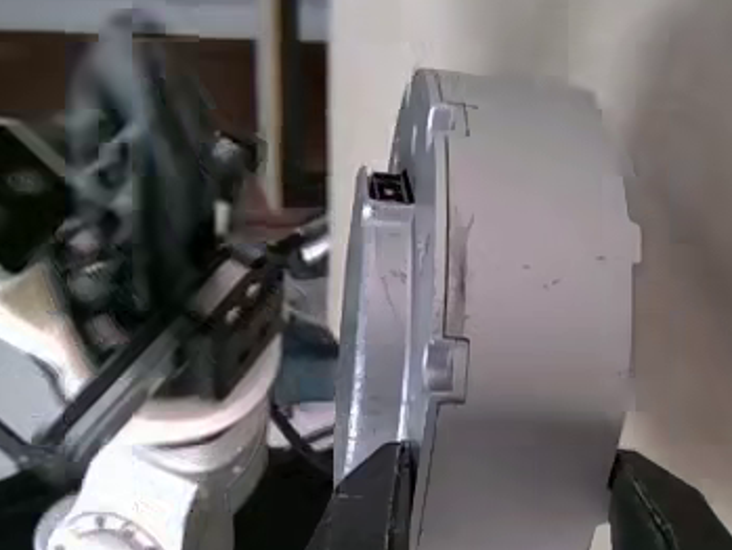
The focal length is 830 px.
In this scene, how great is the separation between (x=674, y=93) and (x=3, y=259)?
0.514ft

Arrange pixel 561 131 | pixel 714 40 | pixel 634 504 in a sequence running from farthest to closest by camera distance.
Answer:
pixel 714 40 → pixel 561 131 → pixel 634 504

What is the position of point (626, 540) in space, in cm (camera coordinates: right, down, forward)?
(2.8, 2.8, 8.5)

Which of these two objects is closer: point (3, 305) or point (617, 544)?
point (617, 544)

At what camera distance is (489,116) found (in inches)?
4.24

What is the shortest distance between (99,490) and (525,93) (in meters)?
0.210

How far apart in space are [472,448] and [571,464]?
0.012 meters

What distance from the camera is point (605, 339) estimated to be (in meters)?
0.091

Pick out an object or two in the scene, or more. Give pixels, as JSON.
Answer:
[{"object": "thin lid", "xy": [376, 290]}]

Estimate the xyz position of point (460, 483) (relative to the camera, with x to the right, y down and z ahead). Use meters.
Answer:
(0.010, 0.023, 0.091)

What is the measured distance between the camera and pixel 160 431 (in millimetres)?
250

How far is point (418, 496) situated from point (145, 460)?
0.187 meters

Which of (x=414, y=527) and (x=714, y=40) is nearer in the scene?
(x=414, y=527)

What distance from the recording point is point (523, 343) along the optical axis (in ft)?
0.292

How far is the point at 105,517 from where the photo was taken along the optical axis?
26.8 cm

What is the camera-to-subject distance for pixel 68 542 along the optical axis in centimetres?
27.1

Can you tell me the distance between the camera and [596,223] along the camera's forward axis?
3.78 inches

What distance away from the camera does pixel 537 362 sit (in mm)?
89
